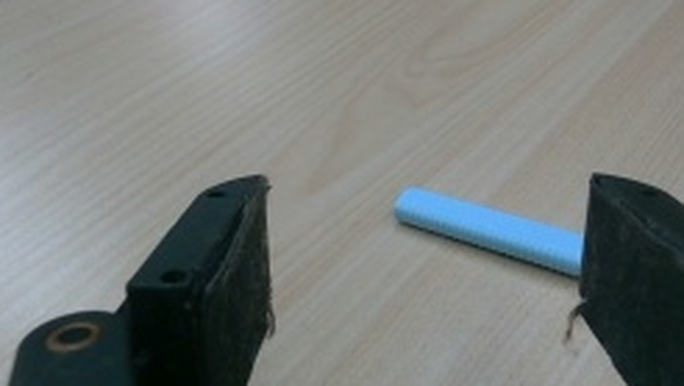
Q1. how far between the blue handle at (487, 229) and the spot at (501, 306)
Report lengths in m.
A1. 0.023 m

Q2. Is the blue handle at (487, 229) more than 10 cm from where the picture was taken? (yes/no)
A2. Yes

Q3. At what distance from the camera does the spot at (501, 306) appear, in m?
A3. 0.156 m

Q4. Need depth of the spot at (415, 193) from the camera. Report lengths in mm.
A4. 187 mm

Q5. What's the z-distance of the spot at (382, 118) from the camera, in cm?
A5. 22.9 cm

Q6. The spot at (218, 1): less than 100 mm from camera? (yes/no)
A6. No

